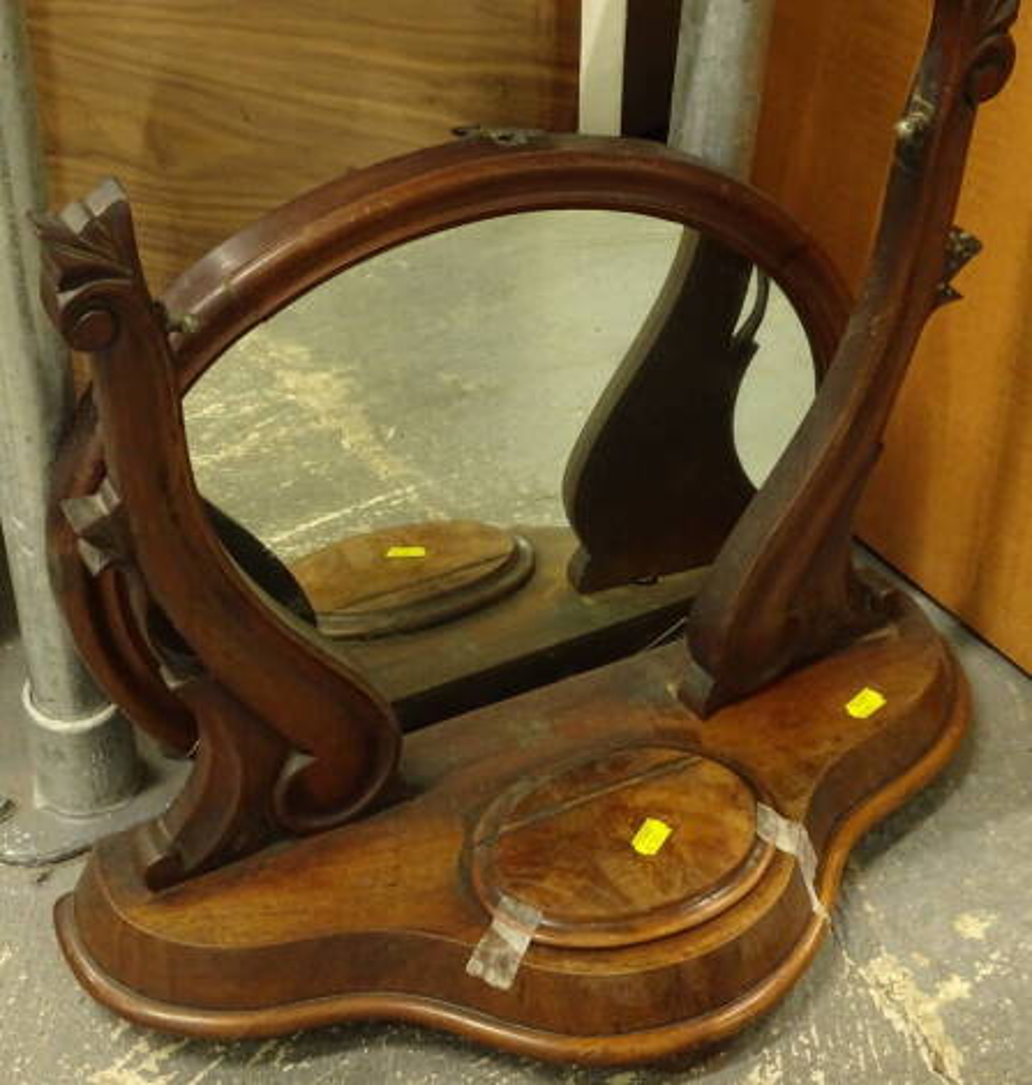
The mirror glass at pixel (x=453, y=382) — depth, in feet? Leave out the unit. 6.8
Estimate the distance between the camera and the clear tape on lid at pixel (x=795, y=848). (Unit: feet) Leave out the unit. 5.2
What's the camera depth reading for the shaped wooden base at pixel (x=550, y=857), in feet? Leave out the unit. 5.1
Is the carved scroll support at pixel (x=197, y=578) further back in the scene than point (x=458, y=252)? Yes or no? no
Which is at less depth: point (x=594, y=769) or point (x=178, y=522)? point (x=178, y=522)
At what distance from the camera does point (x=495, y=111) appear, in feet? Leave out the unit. 6.0
